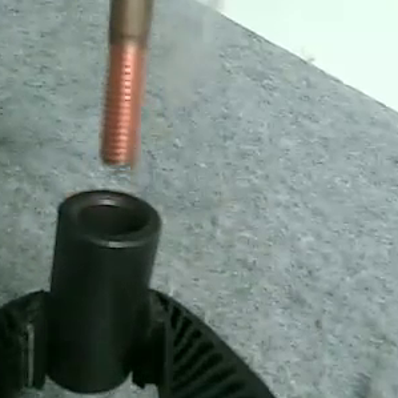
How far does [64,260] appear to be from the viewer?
0.109m

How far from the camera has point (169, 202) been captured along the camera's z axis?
29.8 cm

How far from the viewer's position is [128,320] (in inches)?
4.50

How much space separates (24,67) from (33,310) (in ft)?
0.860

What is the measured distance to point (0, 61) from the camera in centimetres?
34.1

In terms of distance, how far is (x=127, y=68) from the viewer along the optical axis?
127 millimetres

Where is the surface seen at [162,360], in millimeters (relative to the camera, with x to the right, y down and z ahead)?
(-6, 29, 109)

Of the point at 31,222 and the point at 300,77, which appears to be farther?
the point at 300,77

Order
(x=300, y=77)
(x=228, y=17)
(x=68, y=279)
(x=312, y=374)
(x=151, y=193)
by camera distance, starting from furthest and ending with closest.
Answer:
1. (x=228, y=17)
2. (x=300, y=77)
3. (x=151, y=193)
4. (x=312, y=374)
5. (x=68, y=279)

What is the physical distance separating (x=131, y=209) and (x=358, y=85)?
376mm

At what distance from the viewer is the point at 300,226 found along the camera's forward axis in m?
0.317

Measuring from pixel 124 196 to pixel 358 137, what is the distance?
0.310 m

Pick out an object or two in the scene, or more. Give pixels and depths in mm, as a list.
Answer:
- black sleeve (107, 273): 107 mm

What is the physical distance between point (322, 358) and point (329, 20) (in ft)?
0.916

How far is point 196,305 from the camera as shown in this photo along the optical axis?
0.254 m

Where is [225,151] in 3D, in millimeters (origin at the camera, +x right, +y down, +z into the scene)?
(15, -27, 348)

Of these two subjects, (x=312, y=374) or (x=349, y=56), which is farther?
(x=349, y=56)

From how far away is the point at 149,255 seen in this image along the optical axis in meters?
0.111
